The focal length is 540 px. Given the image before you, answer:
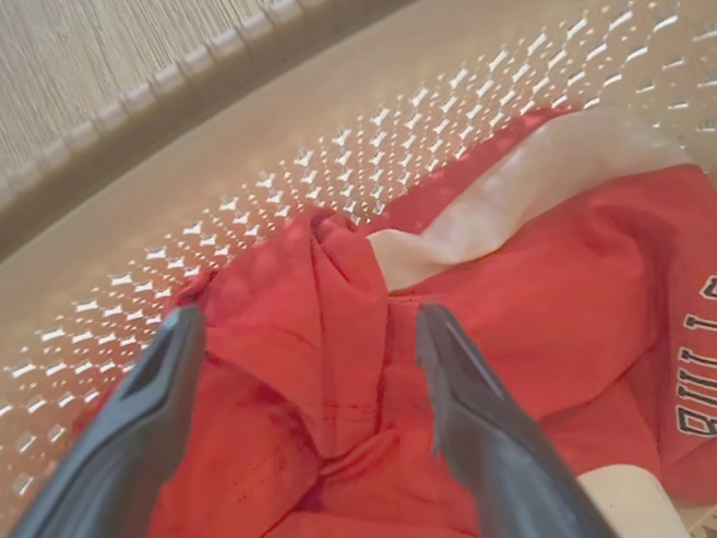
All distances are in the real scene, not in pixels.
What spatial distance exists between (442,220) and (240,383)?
0.096 metres

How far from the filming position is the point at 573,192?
0.663 feet

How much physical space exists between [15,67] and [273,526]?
270mm

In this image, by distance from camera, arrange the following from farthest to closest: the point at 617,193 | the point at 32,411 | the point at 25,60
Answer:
the point at 25,60 → the point at 617,193 → the point at 32,411

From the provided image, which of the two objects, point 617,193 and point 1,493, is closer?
point 1,493

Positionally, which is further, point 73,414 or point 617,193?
point 617,193

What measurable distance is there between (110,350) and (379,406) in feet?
0.298

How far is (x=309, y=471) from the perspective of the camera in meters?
0.175

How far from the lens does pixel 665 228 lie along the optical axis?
0.623 ft

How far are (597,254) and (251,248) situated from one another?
0.418ft

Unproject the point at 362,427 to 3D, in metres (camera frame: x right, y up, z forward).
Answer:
(0.001, -0.053, 0.180)

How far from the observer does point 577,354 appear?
0.200 m

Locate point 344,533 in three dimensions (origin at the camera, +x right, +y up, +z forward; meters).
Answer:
(-0.005, -0.083, 0.167)

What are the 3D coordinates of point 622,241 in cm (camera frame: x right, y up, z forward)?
(9.6, 1.0, 20.0)

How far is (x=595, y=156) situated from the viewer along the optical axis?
19.0 centimetres

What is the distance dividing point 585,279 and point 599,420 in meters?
0.054

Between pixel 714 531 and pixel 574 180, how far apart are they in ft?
0.493

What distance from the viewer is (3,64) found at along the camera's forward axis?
27.2cm

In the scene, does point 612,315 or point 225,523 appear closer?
point 225,523

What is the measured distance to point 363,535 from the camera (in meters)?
0.168

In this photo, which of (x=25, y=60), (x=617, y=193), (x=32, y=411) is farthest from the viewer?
(x=25, y=60)

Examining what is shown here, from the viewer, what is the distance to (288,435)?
0.574 ft

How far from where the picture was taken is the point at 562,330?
0.198m
